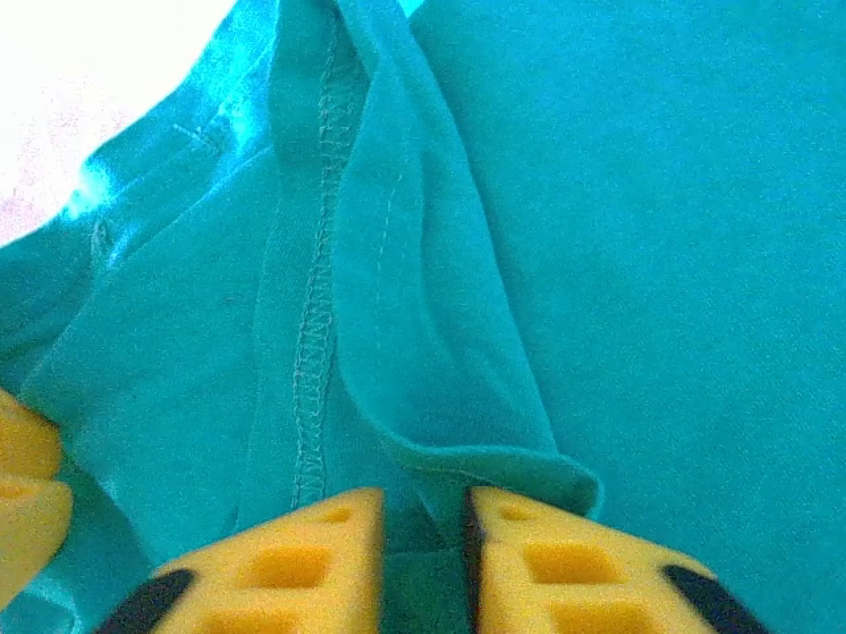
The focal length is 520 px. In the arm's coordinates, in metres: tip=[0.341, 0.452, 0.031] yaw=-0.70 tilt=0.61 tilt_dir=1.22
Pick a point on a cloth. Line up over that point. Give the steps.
Cloth: pixel (442, 247)
Going straight down, the gripper lands at: (427, 512)
Offset right in the image ≈ 0.003 m
Offset up in the image ≈ 0.049 m
Image right, in the arm's axes = (cos(yaw), sin(yaw)) = (cos(-0.70), sin(-0.70)) = (0.765, -0.644)
Image up, in the arm's axes = (-sin(yaw), cos(yaw)) = (0.644, 0.765)
Move = offset right × image right + offset up × image up = 0.003 × (0.765, -0.644) + 0.049 × (0.644, 0.765) = (0.034, 0.036) m
Target = tip + move = (0.341, 0.452) + (0.034, 0.036) = (0.375, 0.488) m
Length of the move = √(0.034² + 0.036²) = 0.050 m
Lined up already (within 0.02 m)? 0.050 ≥ 0.02, so no
